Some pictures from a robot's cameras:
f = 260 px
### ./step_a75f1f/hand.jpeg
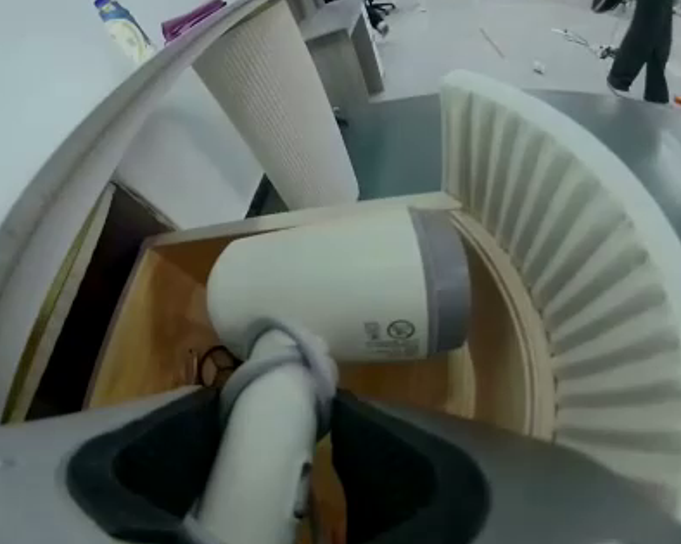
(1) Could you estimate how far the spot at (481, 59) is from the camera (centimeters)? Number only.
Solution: 172.0
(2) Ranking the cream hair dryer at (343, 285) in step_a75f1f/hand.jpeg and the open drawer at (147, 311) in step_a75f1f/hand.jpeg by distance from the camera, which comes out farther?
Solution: open drawer
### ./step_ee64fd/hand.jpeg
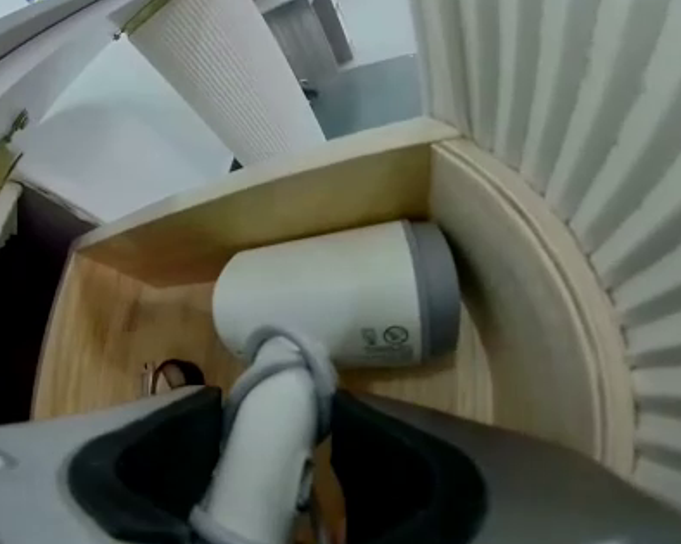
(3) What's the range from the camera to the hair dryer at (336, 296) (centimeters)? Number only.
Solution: 9.9
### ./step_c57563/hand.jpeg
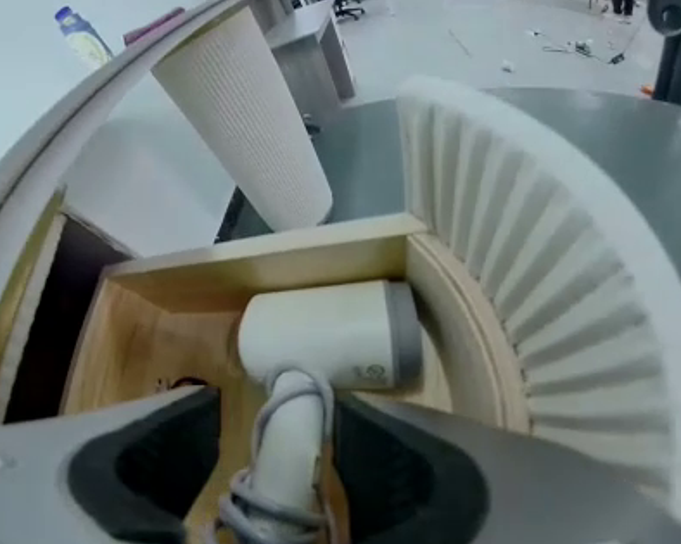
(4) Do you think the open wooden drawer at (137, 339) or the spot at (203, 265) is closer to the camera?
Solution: spot at (203, 265)
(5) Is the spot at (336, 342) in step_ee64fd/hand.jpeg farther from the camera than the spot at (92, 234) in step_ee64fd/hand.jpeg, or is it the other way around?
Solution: spot at (92, 234) in step_ee64fd/hand.jpeg
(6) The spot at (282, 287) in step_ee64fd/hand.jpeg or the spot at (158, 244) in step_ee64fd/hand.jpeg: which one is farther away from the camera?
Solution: spot at (158, 244) in step_ee64fd/hand.jpeg
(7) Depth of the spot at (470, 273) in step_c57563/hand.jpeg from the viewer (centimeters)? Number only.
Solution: 12.4
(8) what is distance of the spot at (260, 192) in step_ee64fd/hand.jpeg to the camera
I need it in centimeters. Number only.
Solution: 10.7
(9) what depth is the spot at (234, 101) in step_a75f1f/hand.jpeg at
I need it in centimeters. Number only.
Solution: 52.4
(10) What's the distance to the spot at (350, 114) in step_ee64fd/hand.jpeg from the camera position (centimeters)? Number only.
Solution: 105.2
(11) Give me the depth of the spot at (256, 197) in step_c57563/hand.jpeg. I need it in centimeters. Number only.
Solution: 78.8
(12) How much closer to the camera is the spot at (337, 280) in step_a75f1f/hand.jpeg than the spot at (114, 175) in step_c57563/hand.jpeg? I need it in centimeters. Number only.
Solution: 49.9
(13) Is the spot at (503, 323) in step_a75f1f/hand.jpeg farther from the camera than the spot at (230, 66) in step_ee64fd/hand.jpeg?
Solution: no
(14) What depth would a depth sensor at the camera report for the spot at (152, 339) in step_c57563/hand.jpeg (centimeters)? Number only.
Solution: 23.6
